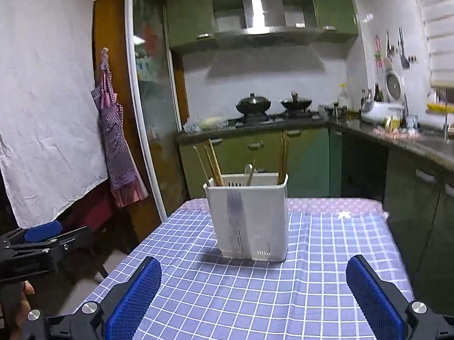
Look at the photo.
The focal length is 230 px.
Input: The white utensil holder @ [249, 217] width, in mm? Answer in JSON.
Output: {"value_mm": 139}
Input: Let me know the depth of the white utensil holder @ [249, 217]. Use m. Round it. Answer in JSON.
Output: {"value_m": 0.40}
